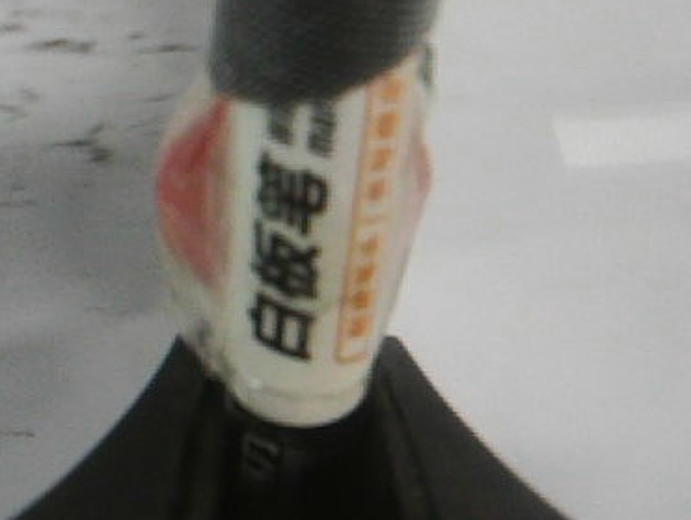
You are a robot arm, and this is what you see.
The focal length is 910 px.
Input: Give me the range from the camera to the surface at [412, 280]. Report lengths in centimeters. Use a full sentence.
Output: The surface at [412, 280] has a depth from the camera of 16.2 cm.
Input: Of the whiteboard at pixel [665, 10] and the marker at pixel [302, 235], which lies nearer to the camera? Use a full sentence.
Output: The whiteboard at pixel [665, 10] and the marker at pixel [302, 235] differ in depth, and the closer of them is the marker.
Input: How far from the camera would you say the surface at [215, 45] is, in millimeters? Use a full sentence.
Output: From the viewpoint of this photo, the surface at [215, 45] is 79 mm away.
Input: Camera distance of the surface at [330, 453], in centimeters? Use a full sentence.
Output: The depth of the surface at [330, 453] is 10.0 cm.
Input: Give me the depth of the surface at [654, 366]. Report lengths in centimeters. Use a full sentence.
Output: Seen from the camera, the surface at [654, 366] lies at a depth of 18.4 cm.
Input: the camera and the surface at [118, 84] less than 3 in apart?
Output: Nope
